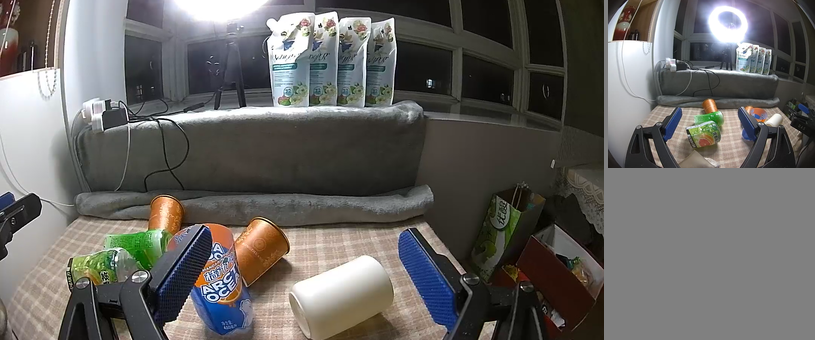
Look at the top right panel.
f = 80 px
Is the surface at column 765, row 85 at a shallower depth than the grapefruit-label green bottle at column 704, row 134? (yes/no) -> no
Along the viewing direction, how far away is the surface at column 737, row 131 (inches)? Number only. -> 11.0
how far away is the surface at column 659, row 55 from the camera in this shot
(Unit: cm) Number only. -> 45.5
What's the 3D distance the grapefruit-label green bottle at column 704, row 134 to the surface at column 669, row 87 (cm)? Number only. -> 37.1
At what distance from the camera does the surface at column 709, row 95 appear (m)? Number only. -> 0.462
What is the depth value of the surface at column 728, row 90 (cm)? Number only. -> 45.2
